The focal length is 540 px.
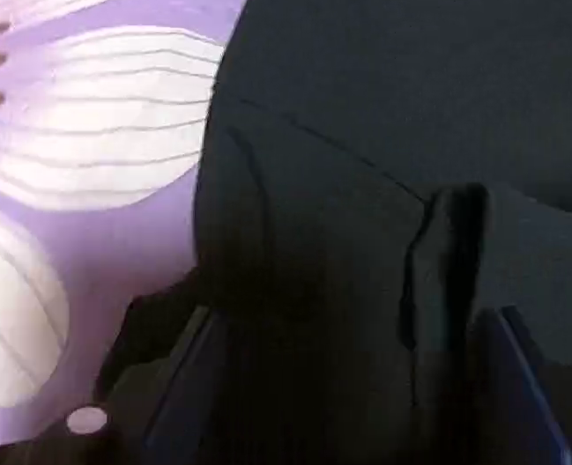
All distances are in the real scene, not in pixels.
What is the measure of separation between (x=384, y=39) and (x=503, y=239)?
0.074 m

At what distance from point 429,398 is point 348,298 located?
1.32 inches

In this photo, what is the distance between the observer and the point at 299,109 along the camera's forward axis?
15.5 cm

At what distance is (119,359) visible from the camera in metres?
0.135

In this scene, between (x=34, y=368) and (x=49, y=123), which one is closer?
(x=34, y=368)

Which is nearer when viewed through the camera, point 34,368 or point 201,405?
point 201,405

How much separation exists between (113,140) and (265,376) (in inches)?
3.40

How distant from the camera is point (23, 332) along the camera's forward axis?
0.135 meters

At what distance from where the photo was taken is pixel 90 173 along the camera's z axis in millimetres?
157

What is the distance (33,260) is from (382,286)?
97 mm

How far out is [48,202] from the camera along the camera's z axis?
15.1 cm

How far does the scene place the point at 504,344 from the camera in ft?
0.348

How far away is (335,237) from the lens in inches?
5.61

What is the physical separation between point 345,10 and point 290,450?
0.132m

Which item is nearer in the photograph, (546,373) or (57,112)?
(546,373)

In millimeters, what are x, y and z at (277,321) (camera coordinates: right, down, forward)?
(-2, 22, 137)

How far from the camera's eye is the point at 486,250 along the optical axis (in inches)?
5.62

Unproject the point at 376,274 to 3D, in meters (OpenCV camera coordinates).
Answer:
(0.024, 0.011, 0.141)

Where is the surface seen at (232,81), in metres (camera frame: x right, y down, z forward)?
(-0.017, -0.045, 0.158)

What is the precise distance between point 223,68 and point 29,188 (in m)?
0.070

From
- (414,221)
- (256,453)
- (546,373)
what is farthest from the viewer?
(414,221)

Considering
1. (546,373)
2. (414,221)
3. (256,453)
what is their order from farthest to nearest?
(414,221), (256,453), (546,373)

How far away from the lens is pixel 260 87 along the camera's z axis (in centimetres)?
15.7
